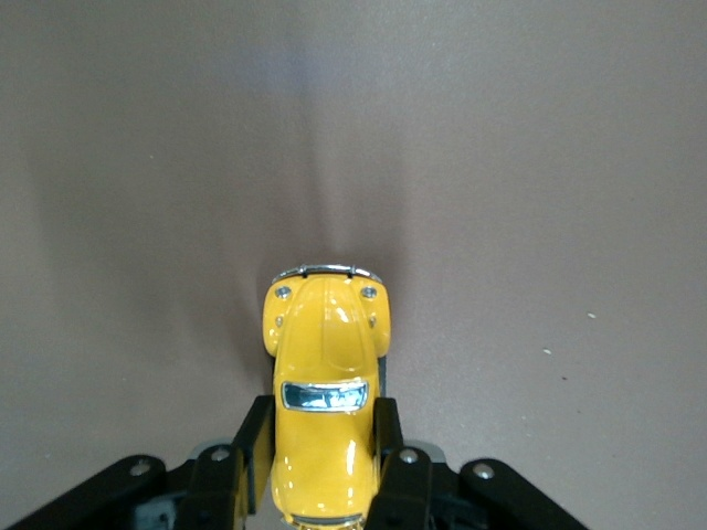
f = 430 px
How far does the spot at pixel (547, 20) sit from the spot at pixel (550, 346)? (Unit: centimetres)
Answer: It comes to 12.4 centimetres.
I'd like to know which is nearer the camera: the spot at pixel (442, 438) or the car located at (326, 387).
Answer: The car located at (326, 387) is closer to the camera.
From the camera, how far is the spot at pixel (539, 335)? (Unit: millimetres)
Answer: Its depth is about 173 millimetres.
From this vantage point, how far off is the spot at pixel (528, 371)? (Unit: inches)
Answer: It's 6.9 inches away.
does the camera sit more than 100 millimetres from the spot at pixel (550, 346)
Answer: Yes.
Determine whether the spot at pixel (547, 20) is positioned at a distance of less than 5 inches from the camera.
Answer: No.
